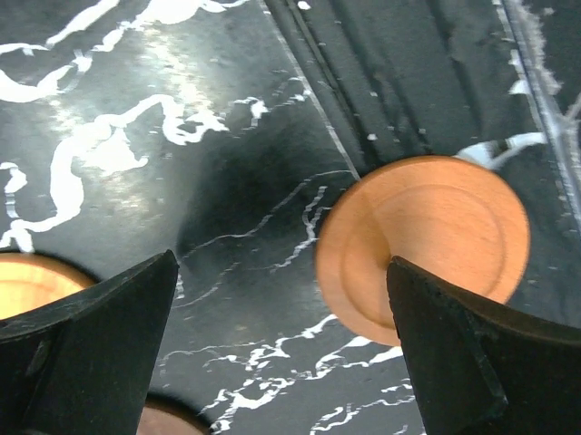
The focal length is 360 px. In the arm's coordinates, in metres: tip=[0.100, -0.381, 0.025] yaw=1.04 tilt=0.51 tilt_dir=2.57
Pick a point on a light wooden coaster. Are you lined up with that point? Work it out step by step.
Light wooden coaster: pixel (442, 213)
Where the gripper would land: (279, 255)
Offset right in the picture: about 0.066 m
Offset up in the picture: about 0.022 m
Picture right, in the arm's axes = (cos(yaw), sin(yaw)) = (cos(1.04), sin(1.04)) = (0.506, 0.862)
Picture up, in the arm's axes = (-sin(yaw), cos(yaw)) = (-0.862, 0.506)
Move = offset right * picture right + offset up * picture up = 0.066 * (0.506, 0.862) + 0.022 * (-0.862, 0.506) = (0.014, 0.068) m
Goal = tip + move = (0.100, -0.381) + (0.014, 0.068) = (0.114, -0.313) m
Distance to move = sqrt(0.014^2 + 0.068^2) = 0.069 m
Lined up (within 0.02 m)? 0.069 >= 0.02, so no
